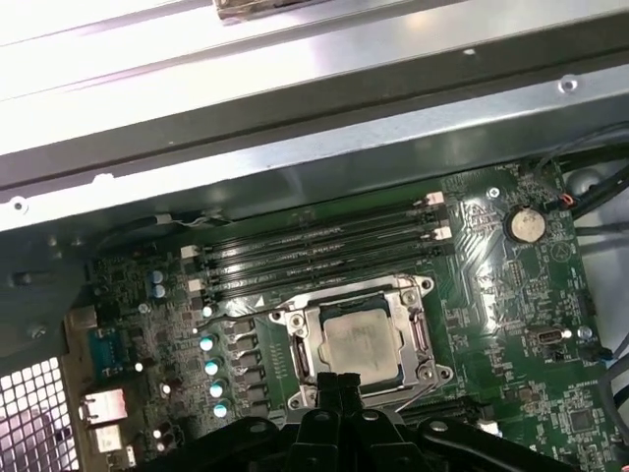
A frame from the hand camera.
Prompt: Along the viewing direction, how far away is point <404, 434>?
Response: approx. 10.9 cm

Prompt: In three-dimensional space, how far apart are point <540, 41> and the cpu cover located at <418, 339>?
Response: approx. 17.7 cm

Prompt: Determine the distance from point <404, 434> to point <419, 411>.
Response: approx. 13.9 cm

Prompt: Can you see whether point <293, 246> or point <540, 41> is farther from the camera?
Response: point <293, 246>

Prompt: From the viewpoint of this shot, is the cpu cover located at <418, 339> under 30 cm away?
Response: yes

